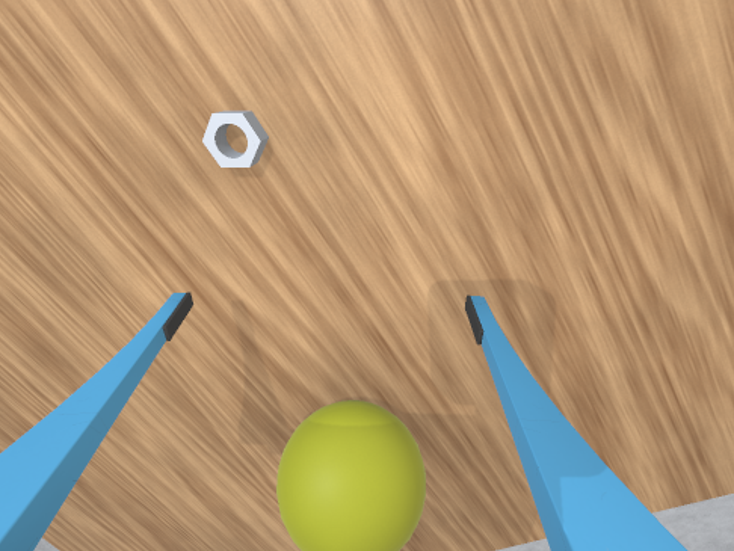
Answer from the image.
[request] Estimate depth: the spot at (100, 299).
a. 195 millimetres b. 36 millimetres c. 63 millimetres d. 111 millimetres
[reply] a
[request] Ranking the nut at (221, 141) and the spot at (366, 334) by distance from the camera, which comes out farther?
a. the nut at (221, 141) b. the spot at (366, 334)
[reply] b
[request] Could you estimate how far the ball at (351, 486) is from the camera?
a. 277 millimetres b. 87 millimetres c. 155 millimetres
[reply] c
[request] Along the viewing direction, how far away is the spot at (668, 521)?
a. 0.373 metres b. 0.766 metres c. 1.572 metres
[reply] c
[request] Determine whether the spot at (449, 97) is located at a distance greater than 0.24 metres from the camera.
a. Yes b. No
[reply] b
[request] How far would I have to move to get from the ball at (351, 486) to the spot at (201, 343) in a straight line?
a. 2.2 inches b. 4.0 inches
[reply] b
